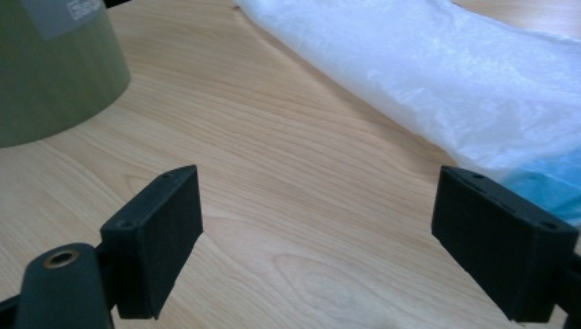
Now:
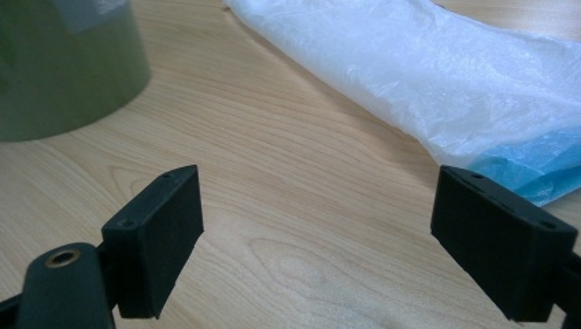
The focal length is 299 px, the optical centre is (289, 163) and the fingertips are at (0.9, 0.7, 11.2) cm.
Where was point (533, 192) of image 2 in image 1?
[573, 209]
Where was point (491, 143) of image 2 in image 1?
[525, 156]
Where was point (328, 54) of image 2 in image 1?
[346, 57]
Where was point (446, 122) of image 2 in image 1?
[475, 132]
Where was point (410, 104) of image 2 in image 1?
[436, 113]
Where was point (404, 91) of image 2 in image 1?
[429, 98]
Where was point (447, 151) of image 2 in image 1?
[478, 163]
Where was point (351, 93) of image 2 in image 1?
[373, 100]
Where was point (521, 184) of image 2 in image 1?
[561, 202]
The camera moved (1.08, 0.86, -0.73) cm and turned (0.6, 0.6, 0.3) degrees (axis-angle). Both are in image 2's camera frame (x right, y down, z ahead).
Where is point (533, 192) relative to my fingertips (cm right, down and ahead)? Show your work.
Match in image 1: (573, 209)
Lens distortion: small
With the camera's turn undone = (573, 209) rotated by (-0.6, -0.6, -0.3) degrees = (568, 210)
Parallax in x = 568 − 533 = 35 px
Pixels from centre = 568 − 289 = 279 px
Depth = (focal length × move right − pixels from centre × move ahead) ÷ parallax = (299 × 1.08 − 279 × (-0.73)) ÷ 35 = (322.92 − (-203.67)) ÷ 35 = 526.59 ÷ 35 = 15.0 cm
Right of the camera ≈ 12.4 cm
Down from the camera ≈ 1.5 cm
Offset = (right, down, depth) − fingertips = (12.4, 1.5, 15.0) − (0.9, 0.7, 11.2) = (11.5, 0.8, 3.8) cm
Between the fingers? no
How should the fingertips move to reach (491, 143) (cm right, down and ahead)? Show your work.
Match in image 1: (525, 156)
Lens distortion: small
With the camera's turn undone = (525, 156) rotated by (-0.6, -0.6, -0.3) degrees = (520, 158)
Parallax in x = 520 − 491 = 29 px
Pixels from centre = 520 − 289 = 231 px
Depth = (focal length × move right − pixels from centre × move ahead) ÷ parallax = (299 × 1.08 − 231 × (-0.73)) ÷ 29 = (322.92 − (-168.63)) ÷ 29 = 491.55 ÷ 29 = 16.9 cm
Right of the camera = (x − centre x) × depth ÷ focal length = (491 − 289) × 16.9 ÷ 299 = 11.4 cm
Down from the camera = (y − centre y) × depth ÷ focal length = (143 − 163) × 16.9 ÷ 299 = -1.1 cm
Offset = (right, down, depth) − fingertips = (11.4, -1.1, 16.9) − (0.9, 0.7, 11.2) = (10.5, -1.8, 5.7) cm
Between the fingers? no
